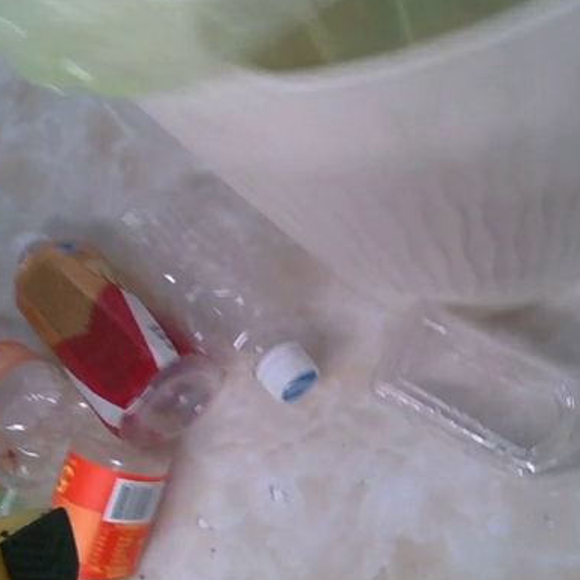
Trimming one side off the image so that the part of the bin located at <464, 156> is cut out, which side goes, the left or right?
Answer:
Right
Suppose the planner flips the frame vertically. Which side, left or right, holds the green-capped bottle located at <486, 399>?
Answer:
Right
As the wrist camera sees it, which direction, right or left, takes the gripper away from contact with the green-capped bottle located at <486, 399>?
Answer:
Left
